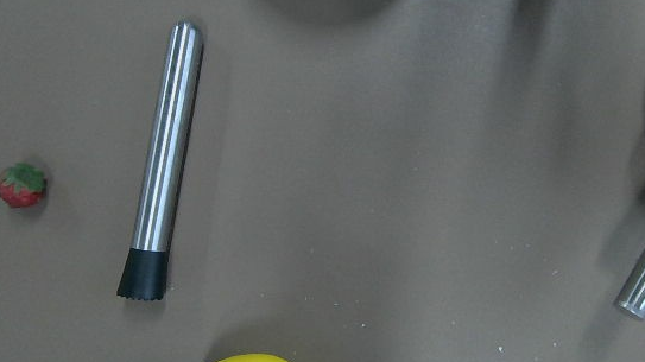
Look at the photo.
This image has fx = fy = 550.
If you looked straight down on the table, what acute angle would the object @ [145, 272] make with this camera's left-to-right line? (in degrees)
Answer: Around 82°
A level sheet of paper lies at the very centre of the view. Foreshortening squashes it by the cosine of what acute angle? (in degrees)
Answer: Around 11°
